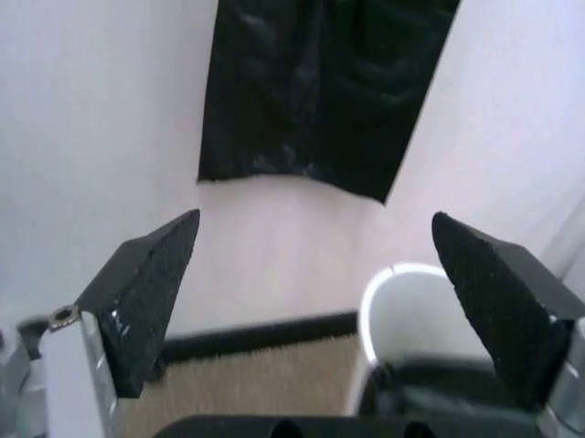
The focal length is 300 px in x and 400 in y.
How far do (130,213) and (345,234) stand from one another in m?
0.367

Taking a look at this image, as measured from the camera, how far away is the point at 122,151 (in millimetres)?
380

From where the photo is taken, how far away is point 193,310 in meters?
0.523

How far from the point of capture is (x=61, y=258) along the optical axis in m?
0.409

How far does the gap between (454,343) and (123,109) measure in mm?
517

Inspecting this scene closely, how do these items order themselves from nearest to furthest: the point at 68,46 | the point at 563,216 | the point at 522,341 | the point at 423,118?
the point at 522,341 → the point at 68,46 → the point at 423,118 → the point at 563,216

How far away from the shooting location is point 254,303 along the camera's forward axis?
1.849 ft

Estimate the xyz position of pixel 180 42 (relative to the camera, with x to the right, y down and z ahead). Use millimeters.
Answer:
(-133, -162, 355)

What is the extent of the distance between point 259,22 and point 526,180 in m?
0.693

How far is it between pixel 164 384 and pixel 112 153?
0.313 meters

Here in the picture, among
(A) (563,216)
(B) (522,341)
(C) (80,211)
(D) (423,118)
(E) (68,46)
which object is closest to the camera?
(B) (522,341)

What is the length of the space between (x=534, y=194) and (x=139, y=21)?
2.818 feet

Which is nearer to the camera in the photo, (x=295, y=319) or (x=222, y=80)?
(x=222, y=80)

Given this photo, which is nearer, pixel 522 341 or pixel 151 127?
pixel 522 341

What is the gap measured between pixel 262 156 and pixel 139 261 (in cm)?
33.3

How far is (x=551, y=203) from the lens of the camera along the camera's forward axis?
0.752 m

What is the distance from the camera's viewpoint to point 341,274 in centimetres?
61.1

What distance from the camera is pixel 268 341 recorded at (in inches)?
23.97

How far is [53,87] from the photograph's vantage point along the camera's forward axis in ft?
1.085

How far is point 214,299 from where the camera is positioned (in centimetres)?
52.9

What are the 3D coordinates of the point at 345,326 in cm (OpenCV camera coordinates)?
(12.3, 17.9, 67.4)

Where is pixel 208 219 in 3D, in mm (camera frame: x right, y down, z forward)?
(-128, -2, 462)

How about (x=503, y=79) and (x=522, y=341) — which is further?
(x=503, y=79)
